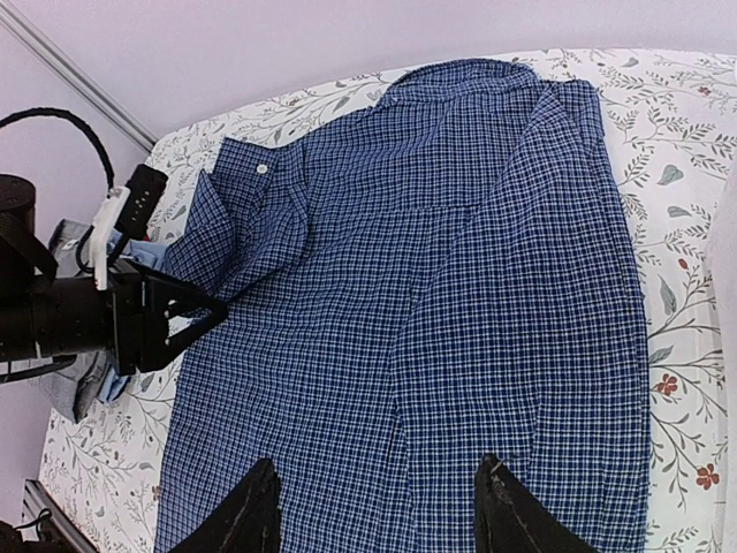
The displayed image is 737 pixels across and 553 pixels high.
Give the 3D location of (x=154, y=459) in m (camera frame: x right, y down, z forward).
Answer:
(-0.242, 0.207, 0.361)

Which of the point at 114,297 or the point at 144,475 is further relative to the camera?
the point at 144,475

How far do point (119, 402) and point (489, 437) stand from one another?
17.66 inches

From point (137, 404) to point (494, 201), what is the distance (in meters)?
0.456

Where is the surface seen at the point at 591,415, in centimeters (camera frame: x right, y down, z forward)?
(14.8, 9.4, 22.3)

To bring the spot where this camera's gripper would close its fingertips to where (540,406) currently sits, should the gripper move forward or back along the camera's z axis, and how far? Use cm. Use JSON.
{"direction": "forward", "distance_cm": 14.7}

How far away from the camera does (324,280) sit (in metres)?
0.362

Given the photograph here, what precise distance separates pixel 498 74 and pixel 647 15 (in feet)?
0.687

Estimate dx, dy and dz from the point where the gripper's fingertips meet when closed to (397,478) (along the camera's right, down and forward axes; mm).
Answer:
(19, 98, 168)

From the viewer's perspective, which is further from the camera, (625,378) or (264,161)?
(264,161)

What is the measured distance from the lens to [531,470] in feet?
0.736

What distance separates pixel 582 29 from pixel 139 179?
486 mm

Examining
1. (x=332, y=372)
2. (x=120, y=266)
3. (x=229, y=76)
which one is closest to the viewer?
(x=120, y=266)

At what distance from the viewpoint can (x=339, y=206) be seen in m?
0.394

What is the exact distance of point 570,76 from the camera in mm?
356

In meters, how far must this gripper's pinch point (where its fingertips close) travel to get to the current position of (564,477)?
0.193

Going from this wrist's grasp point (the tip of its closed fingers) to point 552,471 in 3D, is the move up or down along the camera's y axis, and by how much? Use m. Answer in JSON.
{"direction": "down", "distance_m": 0.078}

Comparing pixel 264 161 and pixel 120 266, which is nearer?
pixel 120 266

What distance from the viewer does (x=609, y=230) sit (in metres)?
0.262

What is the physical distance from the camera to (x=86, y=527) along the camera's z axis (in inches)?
14.14

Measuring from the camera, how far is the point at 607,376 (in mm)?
227

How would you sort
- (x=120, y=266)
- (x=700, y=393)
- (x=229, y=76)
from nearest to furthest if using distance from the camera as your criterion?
(x=700, y=393), (x=120, y=266), (x=229, y=76)

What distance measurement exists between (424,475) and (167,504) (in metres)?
0.269

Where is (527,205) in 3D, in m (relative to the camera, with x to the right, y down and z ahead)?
(0.124, -0.054, 0.290)

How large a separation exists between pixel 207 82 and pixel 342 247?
1.418ft

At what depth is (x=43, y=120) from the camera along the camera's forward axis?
1.664 ft

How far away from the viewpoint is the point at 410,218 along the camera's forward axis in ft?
1.161
